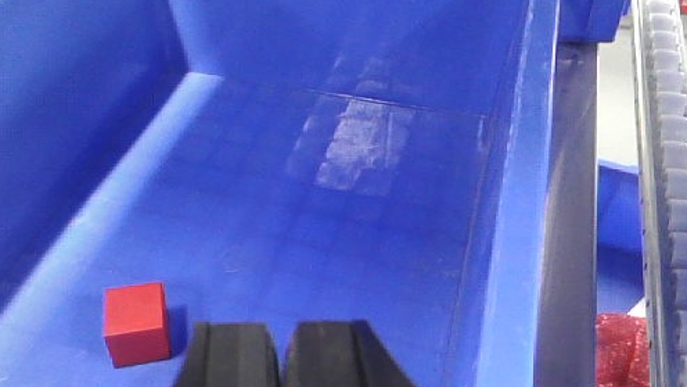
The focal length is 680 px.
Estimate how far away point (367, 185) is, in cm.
54.1
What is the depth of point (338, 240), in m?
0.497
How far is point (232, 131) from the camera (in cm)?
59.9
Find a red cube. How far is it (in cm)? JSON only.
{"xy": [135, 323], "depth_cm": 40.3}
